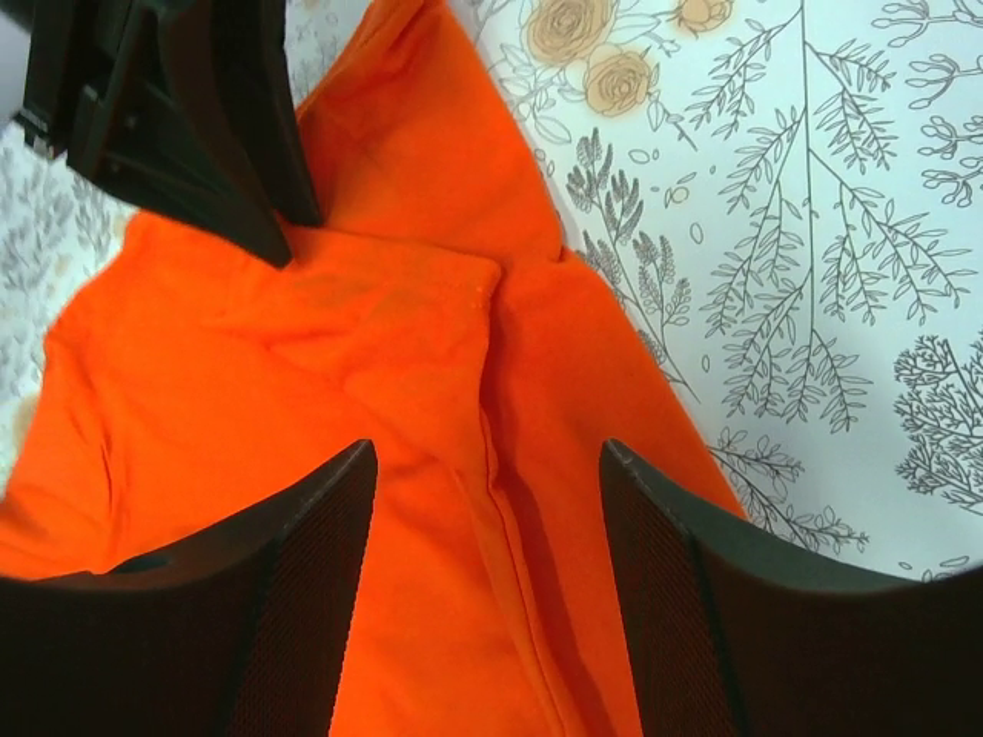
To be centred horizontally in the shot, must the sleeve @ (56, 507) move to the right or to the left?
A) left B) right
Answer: B)
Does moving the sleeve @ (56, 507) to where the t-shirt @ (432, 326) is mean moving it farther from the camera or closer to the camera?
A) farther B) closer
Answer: B)
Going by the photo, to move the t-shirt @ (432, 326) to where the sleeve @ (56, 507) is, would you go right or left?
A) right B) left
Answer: B)
